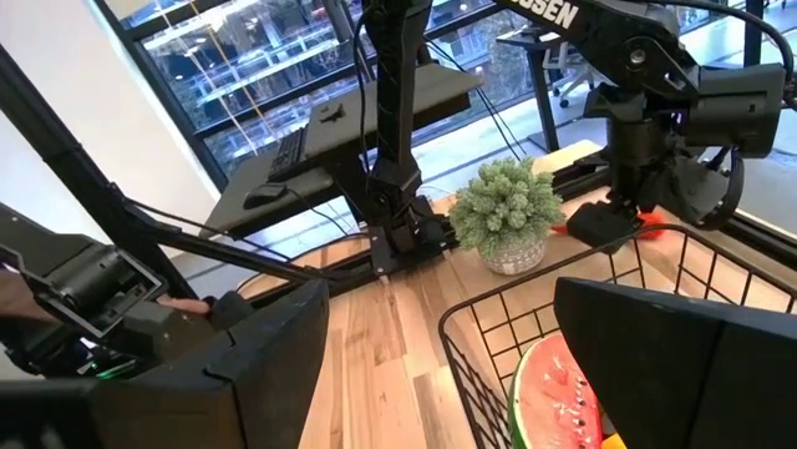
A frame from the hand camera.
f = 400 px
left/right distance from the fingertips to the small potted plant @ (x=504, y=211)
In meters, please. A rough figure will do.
I'd say 0.11 meters right.
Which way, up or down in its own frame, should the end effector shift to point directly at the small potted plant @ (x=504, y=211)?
Go down.
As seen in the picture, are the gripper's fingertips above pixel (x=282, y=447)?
Yes.
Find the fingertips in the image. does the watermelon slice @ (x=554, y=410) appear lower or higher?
In the image, the watermelon slice @ (x=554, y=410) appears lower than the fingertips.
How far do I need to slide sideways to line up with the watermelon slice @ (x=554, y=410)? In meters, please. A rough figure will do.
Probably 0.10 meters right.
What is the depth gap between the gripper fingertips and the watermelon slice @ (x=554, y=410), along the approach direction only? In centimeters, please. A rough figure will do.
Estimated 13 centimeters.
